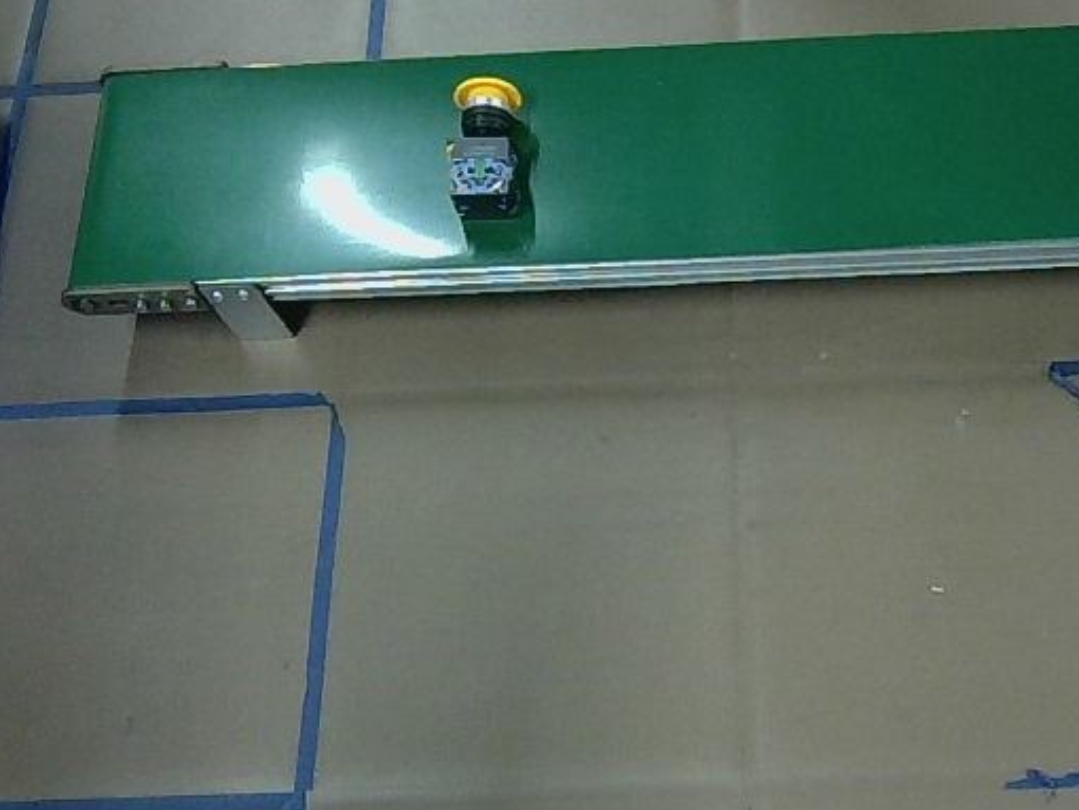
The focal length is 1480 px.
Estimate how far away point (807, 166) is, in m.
0.86
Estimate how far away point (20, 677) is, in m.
0.83
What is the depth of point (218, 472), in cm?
87.9
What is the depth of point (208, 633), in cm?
83.9
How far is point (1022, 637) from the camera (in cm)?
81.3
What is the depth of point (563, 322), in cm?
90.7
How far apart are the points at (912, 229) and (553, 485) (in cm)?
25.5
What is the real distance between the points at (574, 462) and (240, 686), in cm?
22.5
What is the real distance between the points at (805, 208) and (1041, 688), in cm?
30.0
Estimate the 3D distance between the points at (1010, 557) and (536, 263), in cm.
31.8
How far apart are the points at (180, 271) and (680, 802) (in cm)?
41.8
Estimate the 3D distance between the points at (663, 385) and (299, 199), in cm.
24.2
